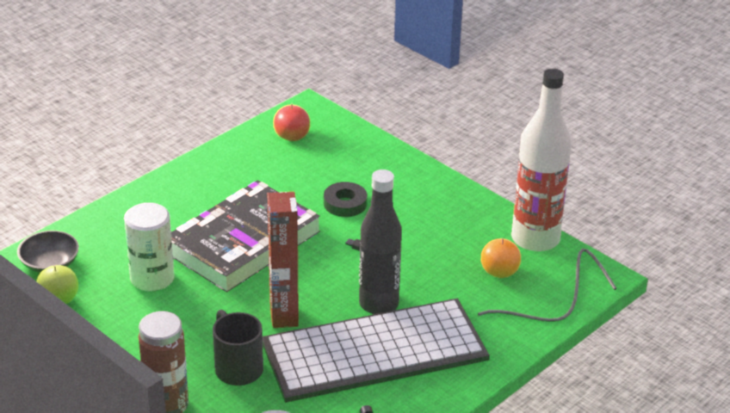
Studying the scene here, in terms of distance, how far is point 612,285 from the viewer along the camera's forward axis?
7.613 feet

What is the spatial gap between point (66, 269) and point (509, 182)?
5.249 ft

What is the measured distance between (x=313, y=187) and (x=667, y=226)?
127.2cm

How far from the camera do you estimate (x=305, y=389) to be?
2.12 metres

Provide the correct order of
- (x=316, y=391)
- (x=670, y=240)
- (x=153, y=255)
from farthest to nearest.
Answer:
(x=670, y=240) > (x=153, y=255) > (x=316, y=391)

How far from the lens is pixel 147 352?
6.598 ft

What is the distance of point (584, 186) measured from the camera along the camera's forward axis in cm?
363.6

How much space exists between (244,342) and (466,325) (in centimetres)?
32.1

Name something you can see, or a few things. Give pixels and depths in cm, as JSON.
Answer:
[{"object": "bowl", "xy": [47, 249], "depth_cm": 236.3}, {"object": "can", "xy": [149, 246], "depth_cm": 223.9}]

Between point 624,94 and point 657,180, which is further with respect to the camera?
point 624,94

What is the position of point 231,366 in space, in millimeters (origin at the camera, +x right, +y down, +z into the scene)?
(-183, 221, 2118)

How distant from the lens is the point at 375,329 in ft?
7.27

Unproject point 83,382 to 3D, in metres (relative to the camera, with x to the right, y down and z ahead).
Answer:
(-0.299, 0.187, 1.638)

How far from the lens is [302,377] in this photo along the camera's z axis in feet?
7.00

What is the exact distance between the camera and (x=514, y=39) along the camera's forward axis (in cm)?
416.8

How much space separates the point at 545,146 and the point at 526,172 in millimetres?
59

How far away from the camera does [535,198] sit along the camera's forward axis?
233.0 centimetres

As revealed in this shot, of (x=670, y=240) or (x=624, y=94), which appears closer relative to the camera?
(x=670, y=240)
